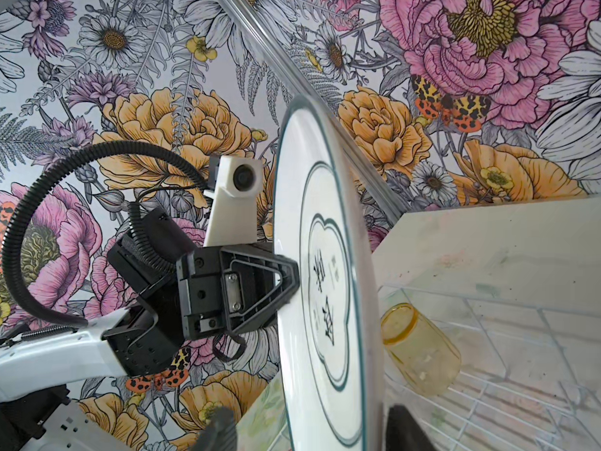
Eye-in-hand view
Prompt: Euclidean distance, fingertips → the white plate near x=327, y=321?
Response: 6.0 centimetres, roughly.

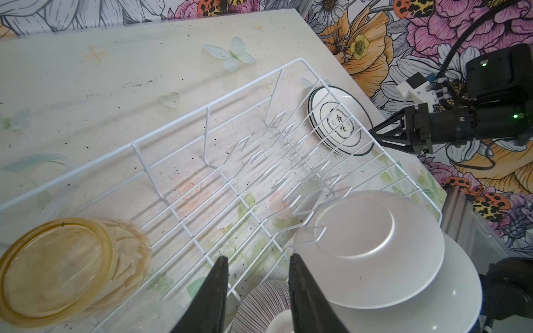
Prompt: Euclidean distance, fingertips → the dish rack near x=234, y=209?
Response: 20.7 centimetres, roughly.

